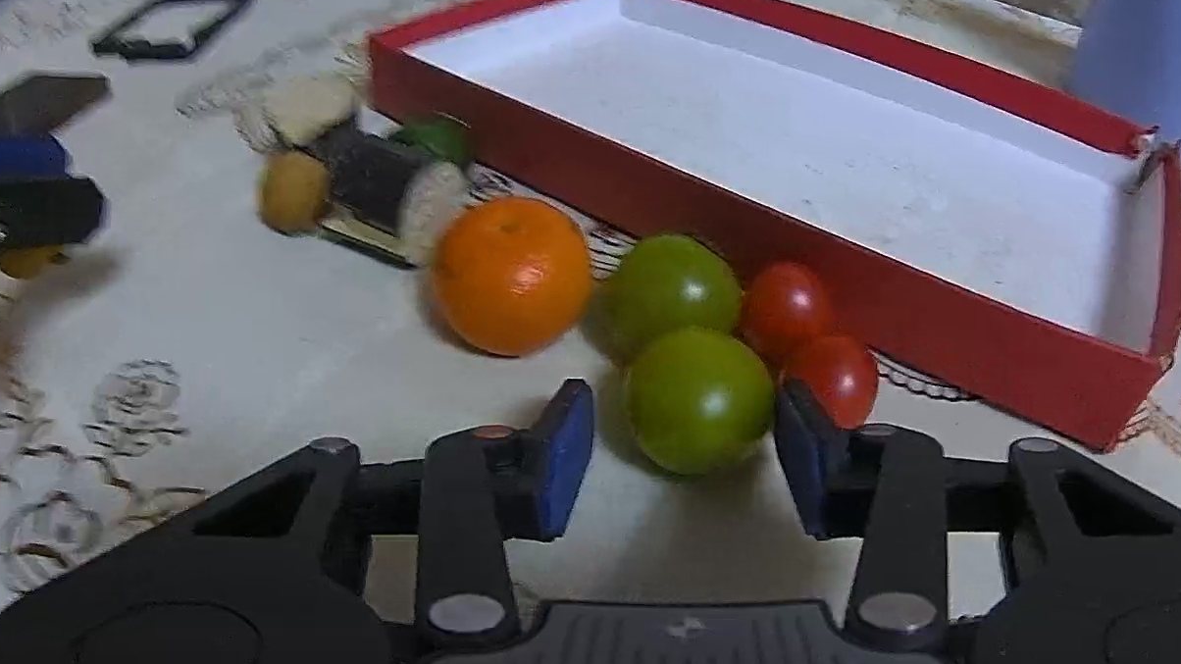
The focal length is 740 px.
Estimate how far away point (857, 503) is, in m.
0.093
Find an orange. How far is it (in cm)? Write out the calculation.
Pixel: (508, 274)
Endpoints: (441, 310), (584, 239)
Apparent size = sqrt((584 - 441)^2 + (310 - 239)^2) = 160 px
Physical size ≈ 4.2 cm
Distance = focal length * physical size / apparent size = 740 * 4.2 / 160 = 19.4 cm
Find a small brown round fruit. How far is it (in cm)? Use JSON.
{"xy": [296, 185], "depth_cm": 21.6}
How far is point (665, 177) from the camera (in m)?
0.219
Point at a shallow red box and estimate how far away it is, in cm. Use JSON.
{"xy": [994, 229], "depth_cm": 27.3}
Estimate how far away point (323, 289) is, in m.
0.203
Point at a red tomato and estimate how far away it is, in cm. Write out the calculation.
Pixel: (836, 367)
Endpoints: (802, 346), (873, 403)
Apparent size = sqrt((873 - 802)^2 + (403 - 346)^2) = 91 px
Physical size ≈ 2.2 cm
Distance = focal length * physical size / apparent size = 740 * 2.2 / 91 = 17.9 cm
